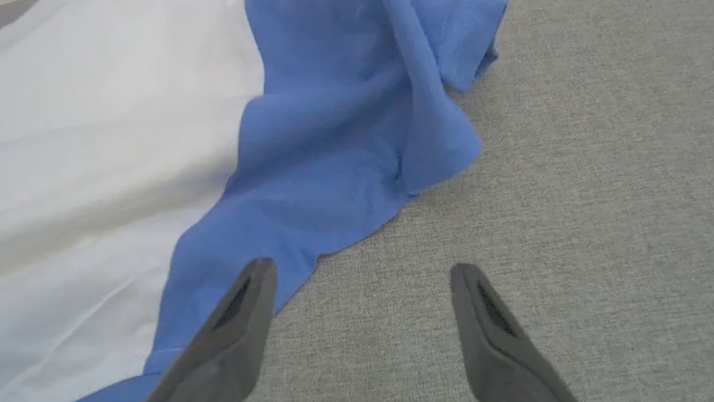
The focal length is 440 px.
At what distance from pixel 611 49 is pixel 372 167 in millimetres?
142

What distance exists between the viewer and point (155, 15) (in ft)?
0.706

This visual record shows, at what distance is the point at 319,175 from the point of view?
7.03 inches

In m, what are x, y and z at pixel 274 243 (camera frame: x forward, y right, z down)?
(0.173, -0.032, 0.017)

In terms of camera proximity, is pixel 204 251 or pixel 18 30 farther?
pixel 18 30

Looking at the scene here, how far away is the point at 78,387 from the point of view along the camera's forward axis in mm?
160

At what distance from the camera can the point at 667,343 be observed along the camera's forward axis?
0.153 metres

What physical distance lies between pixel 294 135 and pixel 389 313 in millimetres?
75

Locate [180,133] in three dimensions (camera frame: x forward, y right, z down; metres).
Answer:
(0.170, -0.068, -0.026)

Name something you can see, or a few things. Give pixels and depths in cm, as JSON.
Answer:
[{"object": "blue shoulder cloth", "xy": [328, 119], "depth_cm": 16.6}]

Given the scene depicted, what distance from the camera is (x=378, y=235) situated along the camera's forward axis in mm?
182

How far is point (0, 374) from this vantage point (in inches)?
6.43

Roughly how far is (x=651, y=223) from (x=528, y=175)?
0.050 metres

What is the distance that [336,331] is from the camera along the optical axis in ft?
0.537

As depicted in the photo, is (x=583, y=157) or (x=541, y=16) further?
(x=541, y=16)

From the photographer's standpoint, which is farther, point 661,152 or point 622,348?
point 661,152

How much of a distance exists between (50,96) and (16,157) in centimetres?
3.9

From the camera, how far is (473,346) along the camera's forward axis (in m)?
0.087
